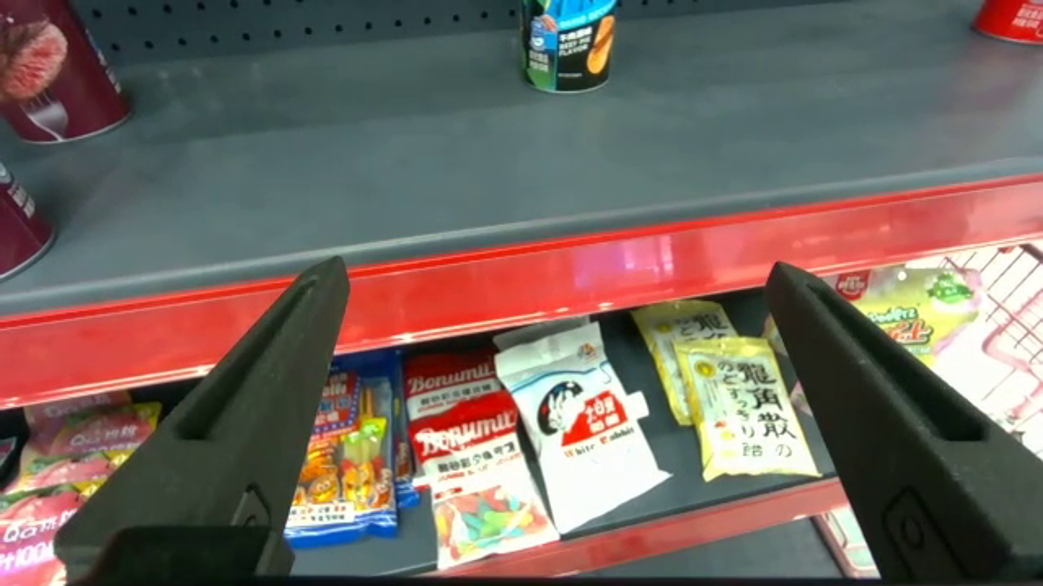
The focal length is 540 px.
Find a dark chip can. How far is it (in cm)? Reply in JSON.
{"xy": [567, 41], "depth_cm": 35.4}
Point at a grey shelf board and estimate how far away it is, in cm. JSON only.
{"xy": [489, 155], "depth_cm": 31.7}
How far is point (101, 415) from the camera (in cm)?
64.9
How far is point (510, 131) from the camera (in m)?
0.340
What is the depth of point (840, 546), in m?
0.938
